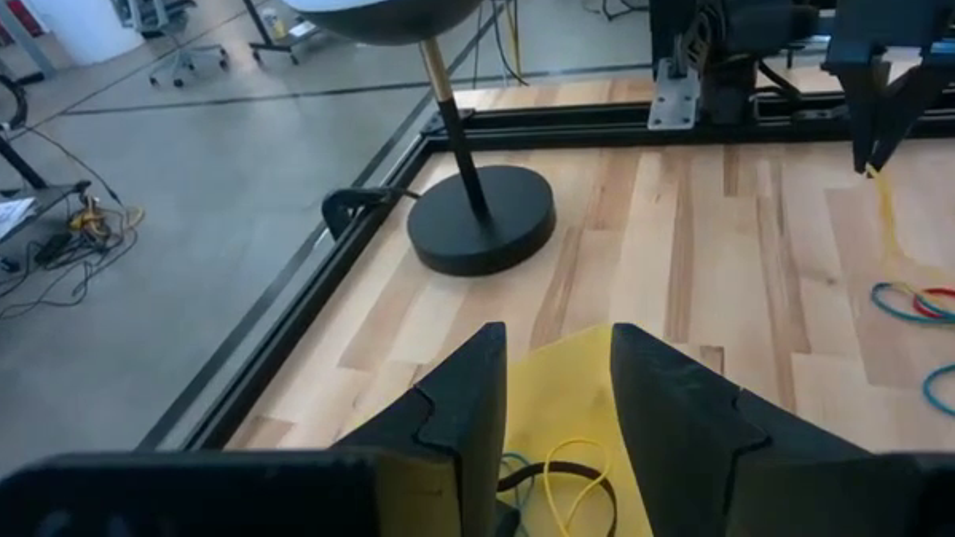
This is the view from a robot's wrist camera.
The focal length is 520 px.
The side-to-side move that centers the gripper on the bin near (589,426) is 4.0 centimetres to the right.
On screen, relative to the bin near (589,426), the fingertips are higher.
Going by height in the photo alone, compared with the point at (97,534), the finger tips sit higher.
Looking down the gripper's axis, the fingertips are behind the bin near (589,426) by 19.2 centimetres.
